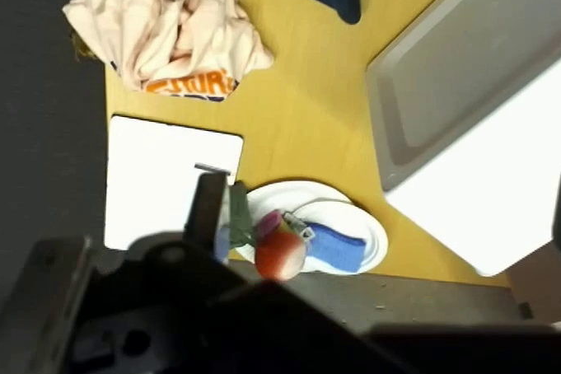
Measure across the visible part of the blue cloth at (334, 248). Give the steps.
Actual size ≈ 10.0 cm
Edge pixels: (311, 239), (362, 259)
Size in the image = √((362 - 311)² + (259 - 239)²) = 55 px
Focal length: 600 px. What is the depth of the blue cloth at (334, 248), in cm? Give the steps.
Depth = focal length × actual size / size in the image = 600 × 10.0 / 55 = 109.1 cm
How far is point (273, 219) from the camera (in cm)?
102.8
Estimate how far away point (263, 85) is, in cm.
85.5
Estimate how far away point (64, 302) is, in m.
0.096
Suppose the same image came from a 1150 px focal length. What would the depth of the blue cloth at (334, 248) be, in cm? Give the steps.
Depth = focal length × actual size / size in the image = 1150 × 10.0 / 55 = 209.1 cm
